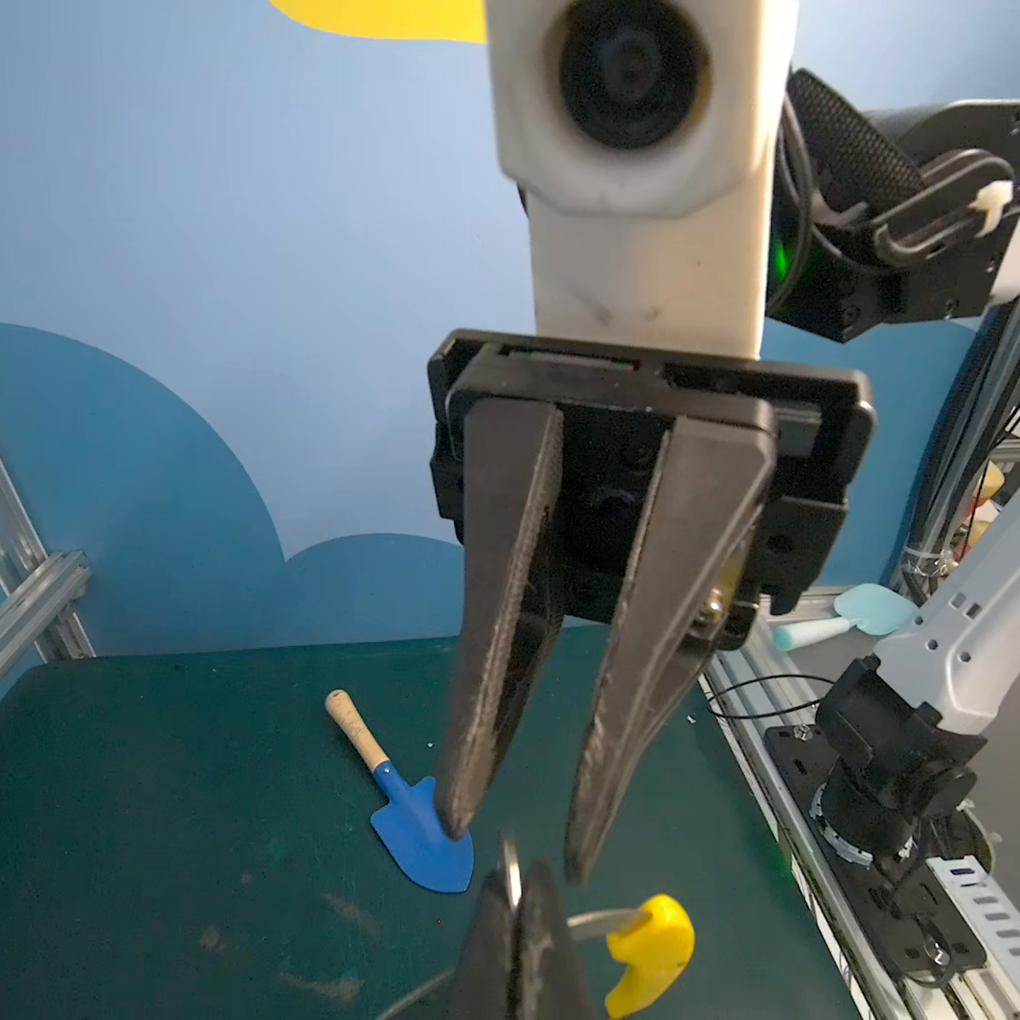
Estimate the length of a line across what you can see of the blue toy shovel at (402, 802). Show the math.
Real size ≈ 20.1 cm
Opposite edges: (328, 695), (463, 891)
Apparent size = √((463 - 328)² + (891 - 695)²) = 238 px
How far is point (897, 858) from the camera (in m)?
0.433
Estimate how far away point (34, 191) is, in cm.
43.4
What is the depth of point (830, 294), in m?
0.205
